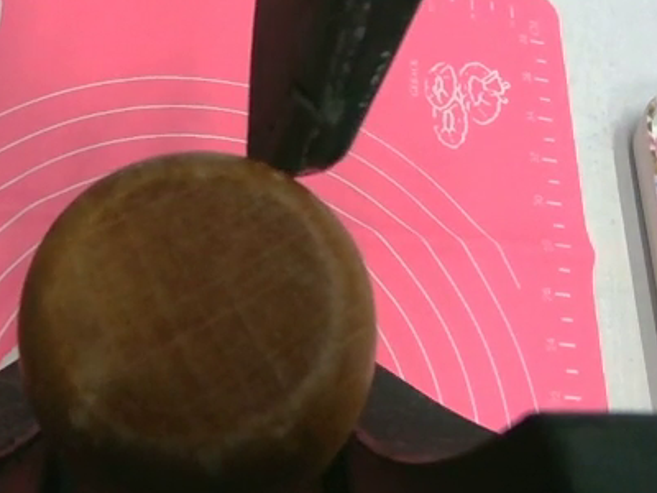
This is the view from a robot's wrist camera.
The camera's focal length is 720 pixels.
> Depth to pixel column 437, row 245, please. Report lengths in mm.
279mm
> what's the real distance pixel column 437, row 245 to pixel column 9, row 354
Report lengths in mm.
159mm
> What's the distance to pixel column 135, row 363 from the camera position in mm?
49mm
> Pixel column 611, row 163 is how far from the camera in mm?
320mm
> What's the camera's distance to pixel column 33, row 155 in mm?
237mm
